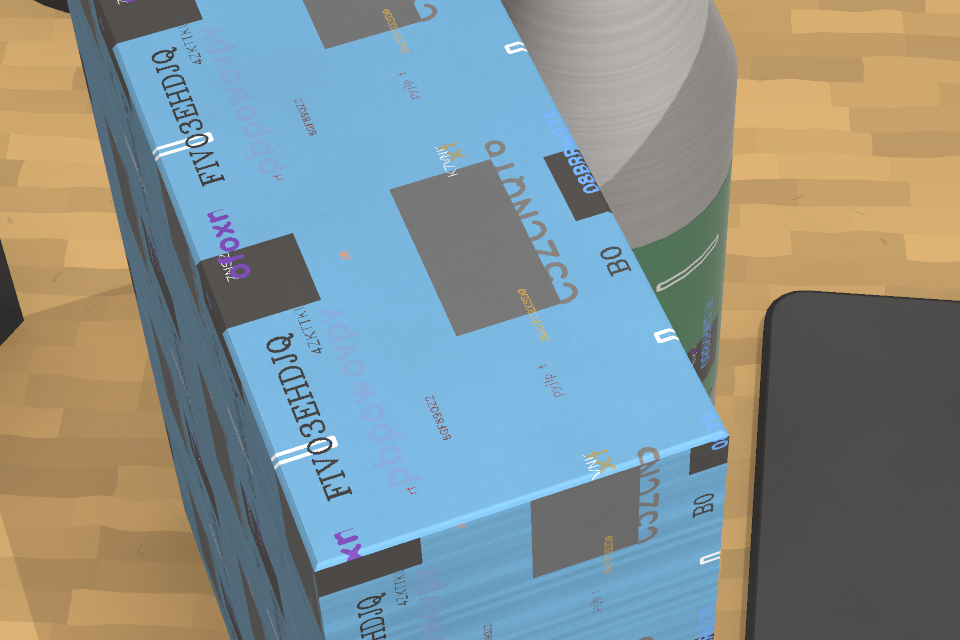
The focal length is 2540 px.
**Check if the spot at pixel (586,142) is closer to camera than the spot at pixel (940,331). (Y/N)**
Y

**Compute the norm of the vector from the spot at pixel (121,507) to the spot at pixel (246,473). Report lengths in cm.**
21.6 cm

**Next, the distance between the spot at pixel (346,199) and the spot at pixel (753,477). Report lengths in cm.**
25.1 cm

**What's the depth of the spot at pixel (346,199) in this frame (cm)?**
38.8 cm

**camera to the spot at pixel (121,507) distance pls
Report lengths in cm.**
61.7 cm

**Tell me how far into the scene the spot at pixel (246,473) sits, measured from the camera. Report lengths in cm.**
40.8 cm

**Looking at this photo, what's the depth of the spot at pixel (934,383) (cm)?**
62.2 cm

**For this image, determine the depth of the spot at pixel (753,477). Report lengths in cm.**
61.7 cm

